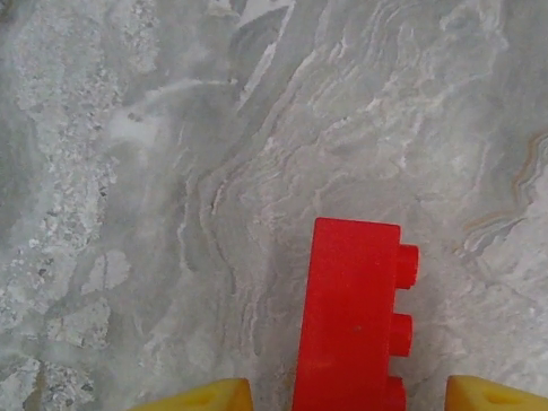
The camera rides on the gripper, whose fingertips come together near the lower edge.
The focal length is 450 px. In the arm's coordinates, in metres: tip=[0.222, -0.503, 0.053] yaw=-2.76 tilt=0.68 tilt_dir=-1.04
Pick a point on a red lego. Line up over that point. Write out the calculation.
Red lego: at (348, 403)
Going straight down, the gripper lands at: (346, 402)
Offset right in the image ≈ 0.000 m
Offset up in the image ≈ 0.000 m
Image right, in the arm's axes = (cos(yaw), sin(yaw)) = (cos(-2.76), sin(-2.76)) = (-0.928, -0.372)
Image up, in the arm's axes = (-sin(yaw), cos(yaw)) = (0.372, -0.928)
Move = offset right × image right + offset up × image up = 0.000 × (-0.928, -0.372) + 0.000 × (0.372, -0.928) = (0.000, 0.000) m
Goal = tip + move = (0.222, -0.503) + (0.000, 0.000) = (0.222, -0.503) m
Distance to move = √(0.000² + 0.000²) = 0.000 m
Already lined up (within 0.02 m)? 0.000 < 0.02, so yes
